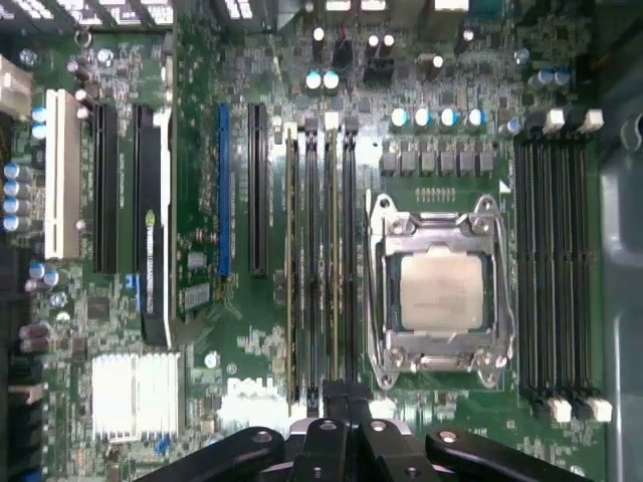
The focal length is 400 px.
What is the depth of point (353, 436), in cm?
11.6
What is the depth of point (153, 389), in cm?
20.2
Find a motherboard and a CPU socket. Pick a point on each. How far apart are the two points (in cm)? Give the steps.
Motherboard: pixel (340, 193), depth ≈ 21.4 cm
CPU socket: pixel (438, 306), depth ≈ 20.6 cm
Difference in the image plane ≈ 7.8 cm
Depth difference = 21.4 - 20.6 = 0.8 cm
Straight-line distance = √(difference in the image plane² + depth difference²) = √(7.8² + 0.8²) = 7.8 cm
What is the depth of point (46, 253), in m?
0.197
